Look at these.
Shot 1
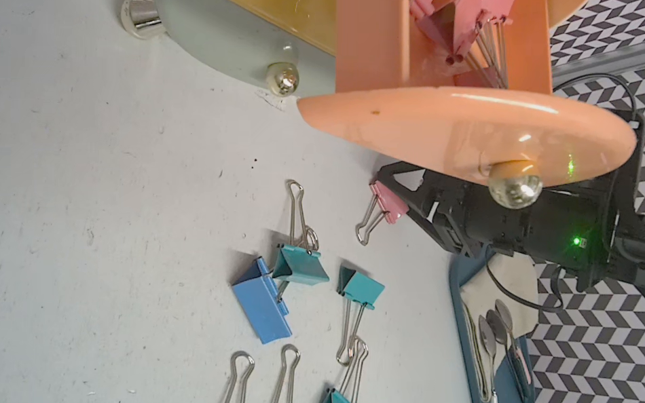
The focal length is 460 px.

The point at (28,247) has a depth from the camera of 0.232m.
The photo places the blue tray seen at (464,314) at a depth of 0.626m.
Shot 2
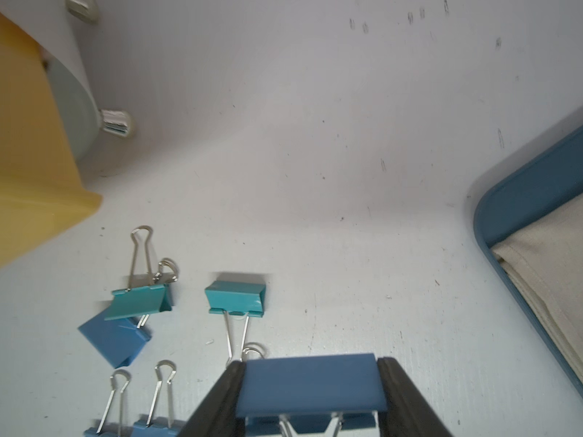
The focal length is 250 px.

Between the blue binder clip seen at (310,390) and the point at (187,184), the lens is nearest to the blue binder clip seen at (310,390).
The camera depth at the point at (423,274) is 0.207m.
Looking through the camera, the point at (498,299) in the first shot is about 0.716m away.
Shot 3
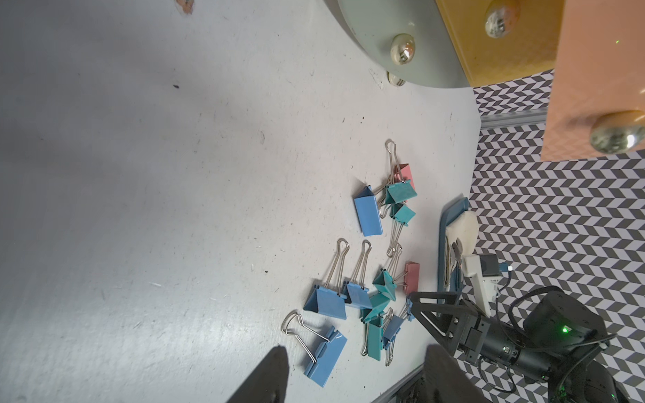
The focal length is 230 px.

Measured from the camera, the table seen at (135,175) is 0.139m away.
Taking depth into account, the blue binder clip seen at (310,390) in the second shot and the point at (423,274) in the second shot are 0.168m apart.
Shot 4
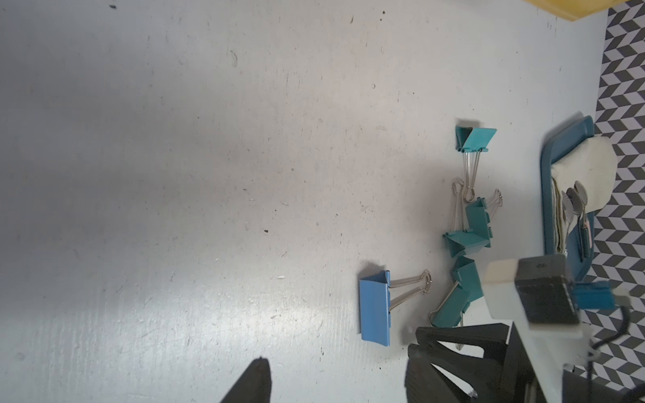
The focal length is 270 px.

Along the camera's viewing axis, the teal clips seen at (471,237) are 0.302m out.
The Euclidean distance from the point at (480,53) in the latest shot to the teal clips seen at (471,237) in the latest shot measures 0.200m.
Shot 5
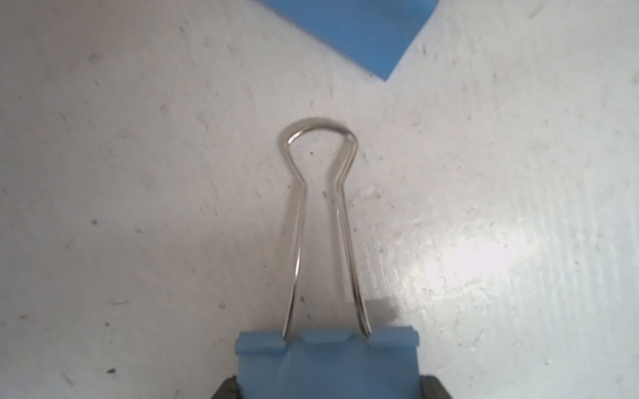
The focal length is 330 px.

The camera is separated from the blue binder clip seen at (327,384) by 0.082m.
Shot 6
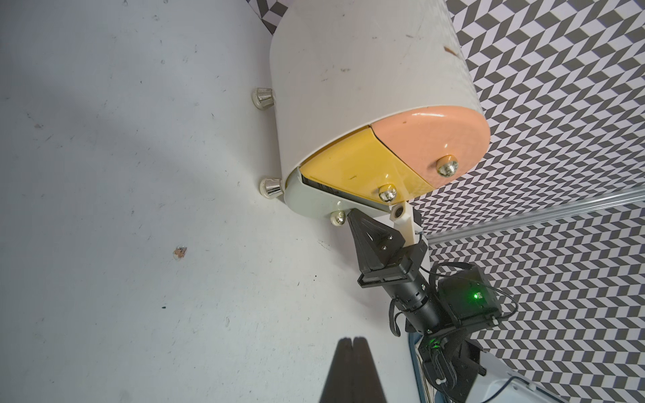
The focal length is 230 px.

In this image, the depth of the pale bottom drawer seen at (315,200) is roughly 0.272m.
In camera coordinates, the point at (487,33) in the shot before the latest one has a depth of 0.085m.
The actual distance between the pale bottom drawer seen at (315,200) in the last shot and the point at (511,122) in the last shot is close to 0.530m.
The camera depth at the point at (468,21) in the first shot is 0.218m.
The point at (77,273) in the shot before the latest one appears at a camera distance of 0.091m.
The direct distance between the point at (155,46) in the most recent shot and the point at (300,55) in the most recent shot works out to 0.153m.
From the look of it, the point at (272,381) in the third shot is 0.076m from the camera.
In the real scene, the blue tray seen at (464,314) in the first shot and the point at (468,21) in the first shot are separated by 0.477m, point to point.
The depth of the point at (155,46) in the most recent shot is 0.232m.
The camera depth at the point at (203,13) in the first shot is 0.236m.
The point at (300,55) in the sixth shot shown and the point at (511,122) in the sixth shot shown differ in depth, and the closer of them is the point at (300,55) in the sixth shot shown.
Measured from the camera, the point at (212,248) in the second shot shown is 0.227m away.
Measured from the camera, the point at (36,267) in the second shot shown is 0.246m away.
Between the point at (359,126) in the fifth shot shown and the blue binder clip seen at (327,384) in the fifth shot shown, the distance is 0.063m.
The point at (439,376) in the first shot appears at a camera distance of 0.579m.
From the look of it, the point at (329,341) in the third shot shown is 0.250m from the camera.
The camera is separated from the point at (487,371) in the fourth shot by 0.198m.
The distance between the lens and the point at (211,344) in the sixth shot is 0.211m.
